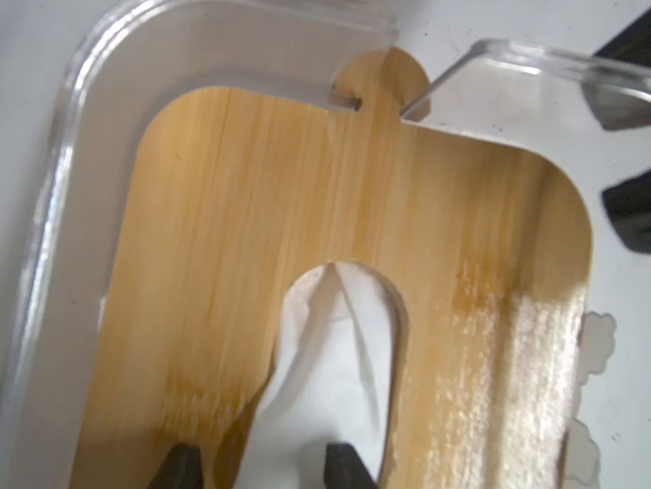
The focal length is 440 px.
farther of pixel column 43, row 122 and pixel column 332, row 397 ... pixel column 43, row 122
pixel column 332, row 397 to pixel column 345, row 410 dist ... 0.4 cm
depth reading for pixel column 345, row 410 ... 9.4 cm
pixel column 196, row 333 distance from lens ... 9.0 cm
